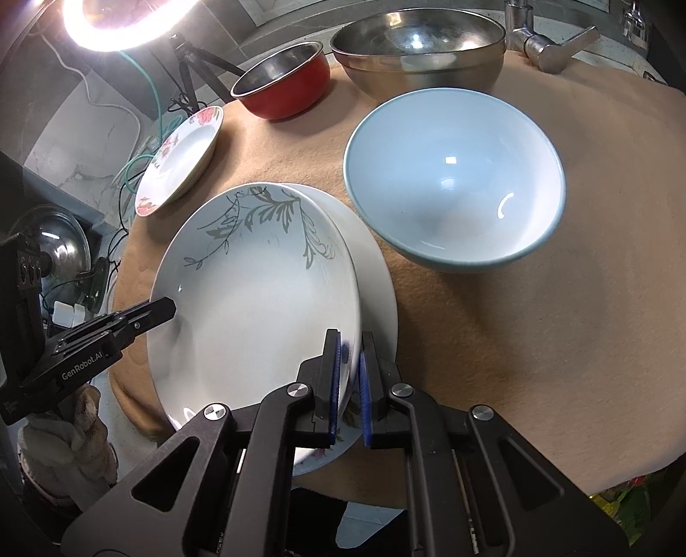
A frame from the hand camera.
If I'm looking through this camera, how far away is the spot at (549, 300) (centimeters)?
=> The depth is 12.2 cm.
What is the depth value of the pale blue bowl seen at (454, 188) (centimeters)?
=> Close to 14.1 cm.
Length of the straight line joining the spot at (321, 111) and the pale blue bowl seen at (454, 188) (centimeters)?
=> Estimated: 16.9 cm.
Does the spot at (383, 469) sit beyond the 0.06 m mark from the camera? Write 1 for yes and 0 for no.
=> 1
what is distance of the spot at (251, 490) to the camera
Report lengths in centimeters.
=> Estimated at 4.0 cm.
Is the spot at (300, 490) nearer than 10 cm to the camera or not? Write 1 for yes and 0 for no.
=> 0
